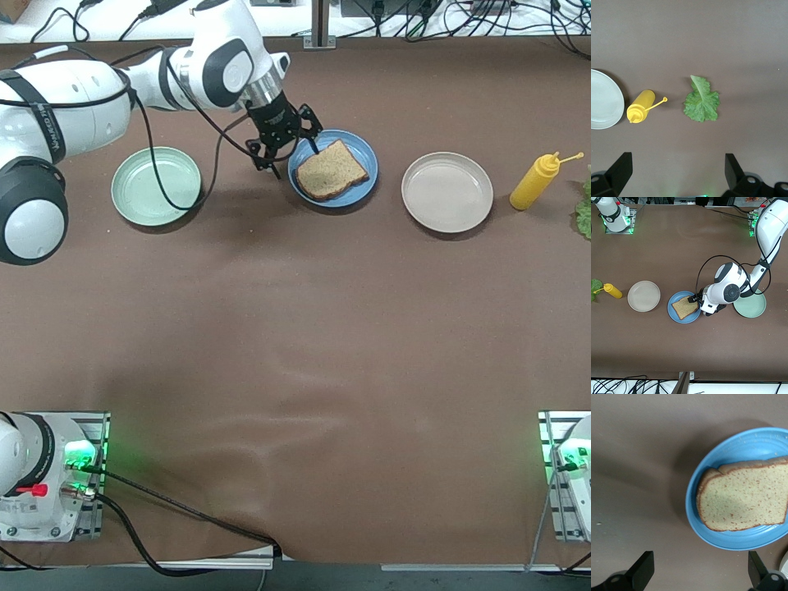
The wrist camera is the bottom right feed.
axial distance tip to the bread at column 747, row 497:
2.6 inches
alignment offset from the tool axis to the bread at column 747, row 497:
Right: 2.4 inches, up: 2.0 inches
